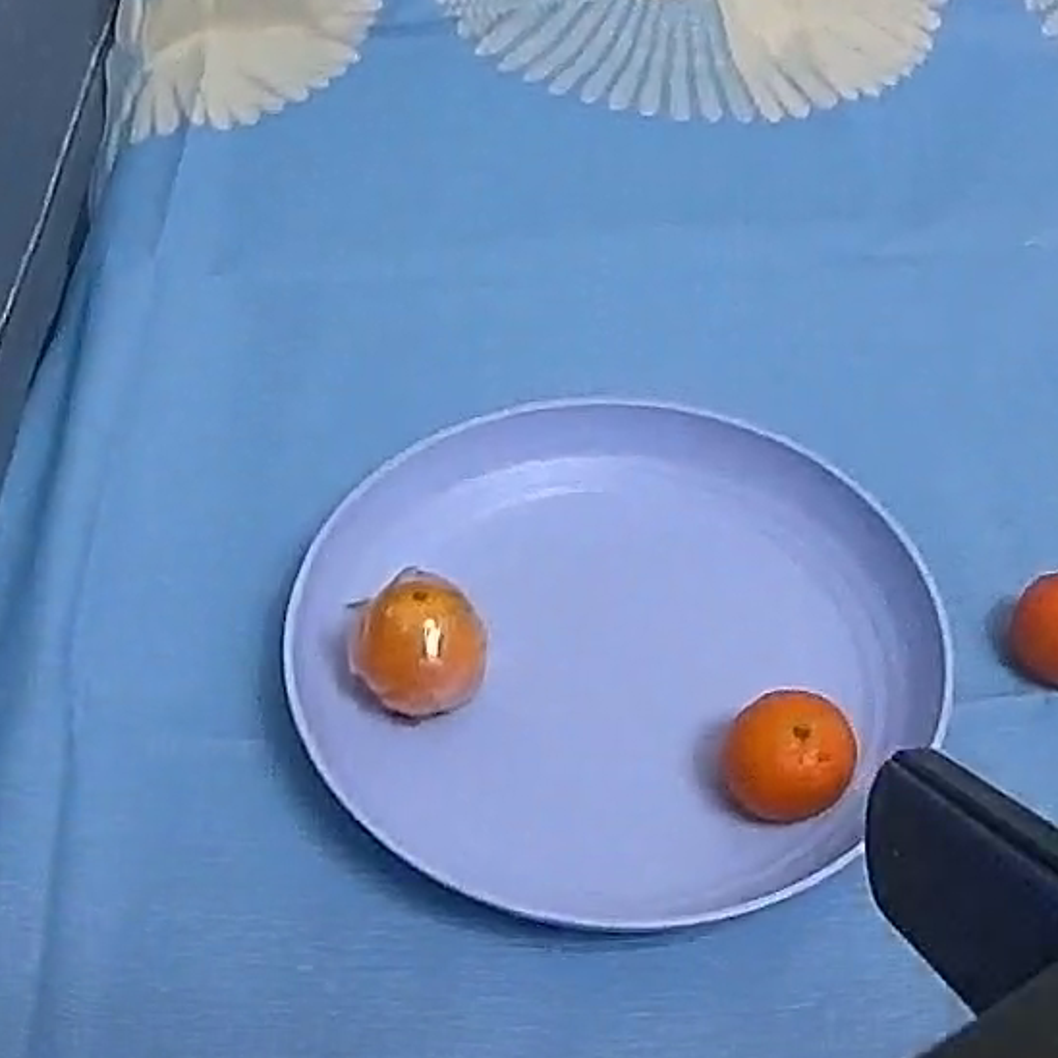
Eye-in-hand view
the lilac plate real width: 19.9 cm
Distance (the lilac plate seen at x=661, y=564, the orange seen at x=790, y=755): 9.5 cm
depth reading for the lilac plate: 46.0 cm
